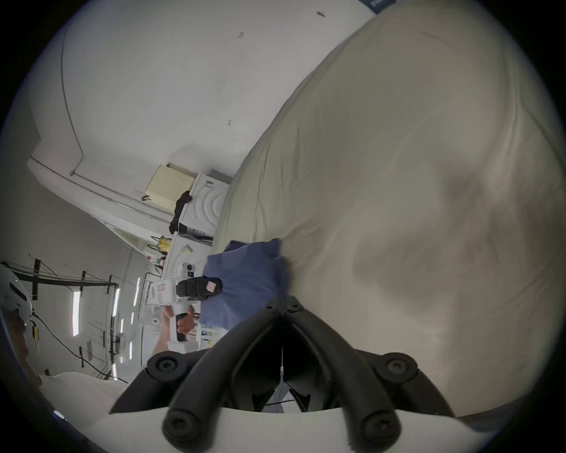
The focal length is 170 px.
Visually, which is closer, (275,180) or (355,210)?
(355,210)

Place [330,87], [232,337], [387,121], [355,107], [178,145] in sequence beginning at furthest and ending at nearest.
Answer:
[178,145] → [330,87] → [355,107] → [387,121] → [232,337]

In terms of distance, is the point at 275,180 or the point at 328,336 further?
the point at 275,180

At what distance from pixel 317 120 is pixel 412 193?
0.324 metres

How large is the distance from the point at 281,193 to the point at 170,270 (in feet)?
3.846

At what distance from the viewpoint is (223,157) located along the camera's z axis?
4.716ft

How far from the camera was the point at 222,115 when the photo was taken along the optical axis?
1025 millimetres

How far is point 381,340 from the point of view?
0.111m

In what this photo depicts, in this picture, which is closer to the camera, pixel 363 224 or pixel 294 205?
pixel 363 224

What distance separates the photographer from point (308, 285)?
0.733ft

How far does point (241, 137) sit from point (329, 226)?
1.297 metres

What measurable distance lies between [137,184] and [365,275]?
2.751 metres

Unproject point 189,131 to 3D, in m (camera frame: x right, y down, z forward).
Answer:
(-0.811, -0.829, 1.153)

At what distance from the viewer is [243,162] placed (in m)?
1.294

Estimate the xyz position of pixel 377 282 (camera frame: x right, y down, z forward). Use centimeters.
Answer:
(9.2, 5.4, 14.0)

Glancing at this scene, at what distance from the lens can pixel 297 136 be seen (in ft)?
1.426

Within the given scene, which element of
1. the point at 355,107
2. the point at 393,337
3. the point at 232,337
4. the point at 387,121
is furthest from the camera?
the point at 355,107

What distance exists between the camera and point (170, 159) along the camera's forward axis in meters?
1.478

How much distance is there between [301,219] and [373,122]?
199 millimetres

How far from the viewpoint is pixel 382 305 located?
127 millimetres

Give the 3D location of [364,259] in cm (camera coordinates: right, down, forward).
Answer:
(8.6, 3.5, 16.2)

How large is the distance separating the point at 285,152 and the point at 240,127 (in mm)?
918

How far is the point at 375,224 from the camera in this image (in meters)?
0.162
